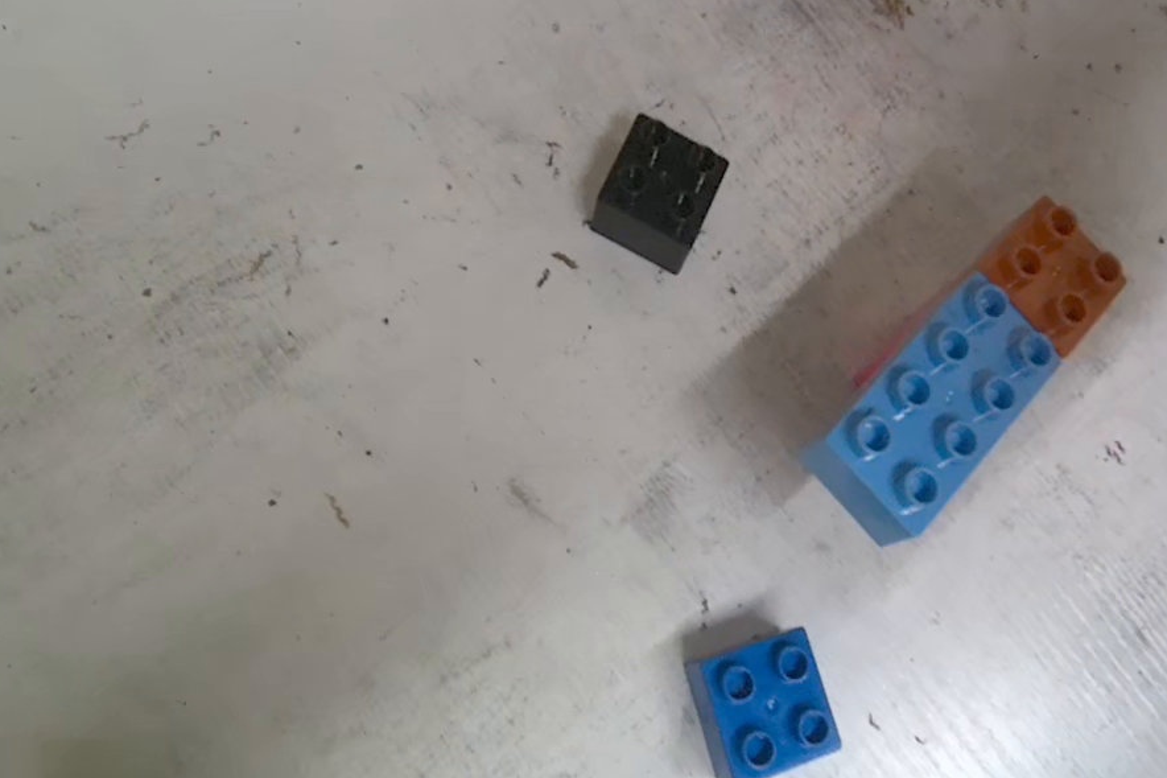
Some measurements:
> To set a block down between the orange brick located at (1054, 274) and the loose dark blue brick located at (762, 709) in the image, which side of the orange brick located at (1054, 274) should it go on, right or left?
Left.
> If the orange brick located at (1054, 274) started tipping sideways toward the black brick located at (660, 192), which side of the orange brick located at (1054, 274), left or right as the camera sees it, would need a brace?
Left.
